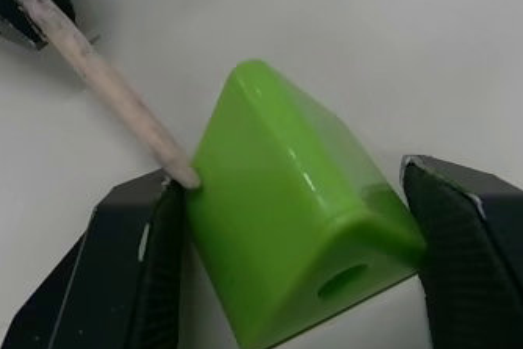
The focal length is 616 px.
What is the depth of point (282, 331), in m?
0.086
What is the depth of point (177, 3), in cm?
12.7
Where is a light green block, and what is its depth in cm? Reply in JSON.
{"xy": [290, 207], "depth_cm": 7.5}
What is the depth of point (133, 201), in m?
0.081
